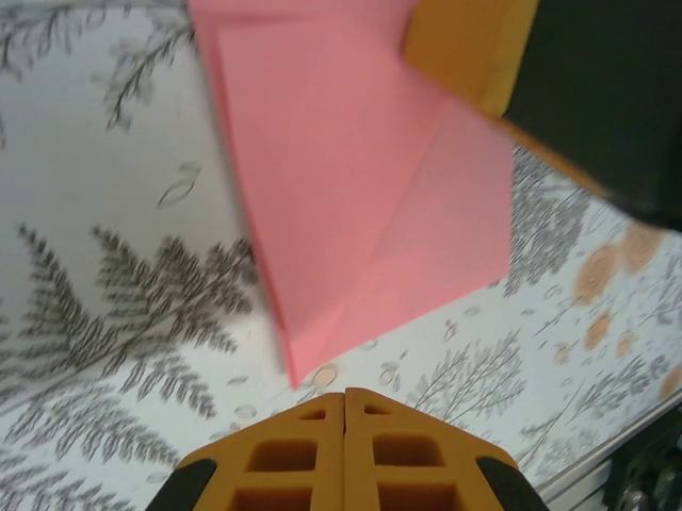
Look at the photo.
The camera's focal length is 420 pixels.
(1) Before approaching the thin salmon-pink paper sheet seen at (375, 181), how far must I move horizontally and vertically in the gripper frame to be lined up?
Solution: 0.009 m to the right, 0.039 m up
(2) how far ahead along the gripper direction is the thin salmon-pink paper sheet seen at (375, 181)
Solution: Roughly 0.048 m
